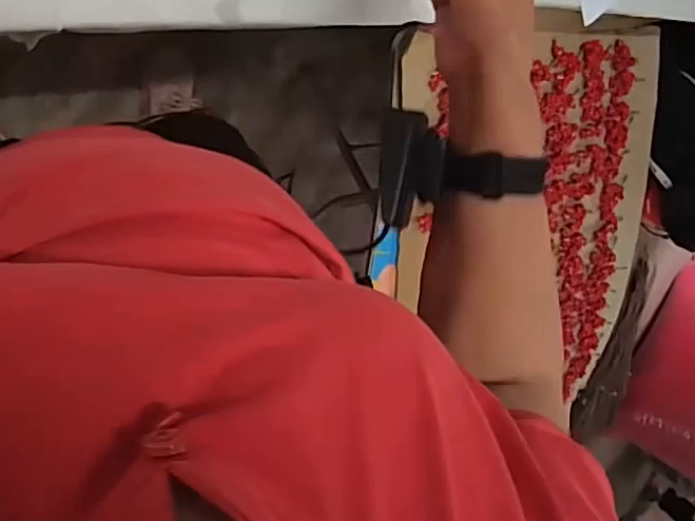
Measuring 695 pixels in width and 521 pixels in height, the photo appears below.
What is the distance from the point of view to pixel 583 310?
1.212 m

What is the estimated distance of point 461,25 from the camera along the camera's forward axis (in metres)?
0.361

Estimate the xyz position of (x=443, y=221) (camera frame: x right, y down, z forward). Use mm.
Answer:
(60, -22, 399)

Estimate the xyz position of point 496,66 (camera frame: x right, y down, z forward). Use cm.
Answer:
(9.0, -10.3, 35.5)

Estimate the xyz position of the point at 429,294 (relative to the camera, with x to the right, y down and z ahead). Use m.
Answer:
(0.053, 0.022, 0.412)

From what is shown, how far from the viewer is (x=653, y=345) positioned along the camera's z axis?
2399 mm

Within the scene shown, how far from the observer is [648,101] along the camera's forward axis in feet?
3.560

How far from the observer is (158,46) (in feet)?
3.556

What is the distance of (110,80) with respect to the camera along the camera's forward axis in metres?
1.068

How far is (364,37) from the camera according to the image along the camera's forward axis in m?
1.303

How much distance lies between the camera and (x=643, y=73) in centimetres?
105.7

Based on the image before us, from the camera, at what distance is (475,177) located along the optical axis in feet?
1.232
